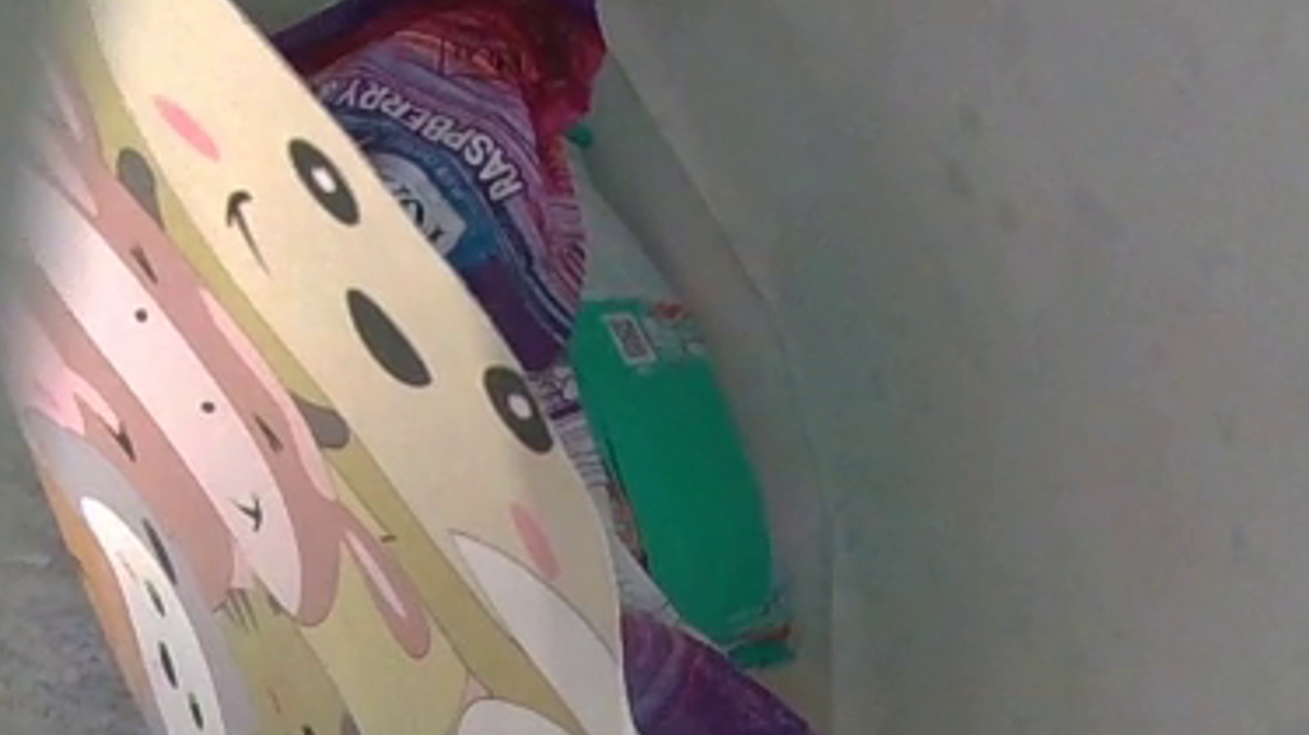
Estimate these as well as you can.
To bring the glossy teal snack packet at pixel (x=677, y=460) to the glossy purple snack packet at pixel (x=477, y=85), should the robot move it toward the left or the right side of the image?
Left
Is the glossy purple snack packet at pixel (x=477, y=85) positioned nearer to the camera than the glossy teal snack packet at pixel (x=677, y=460), or farther away from it? Answer with closer or farther.
Closer
Picture-wise, does getting the glossy purple snack packet at pixel (x=477, y=85) to the glossy teal snack packet at pixel (x=677, y=460) require moving it down or up?
Down
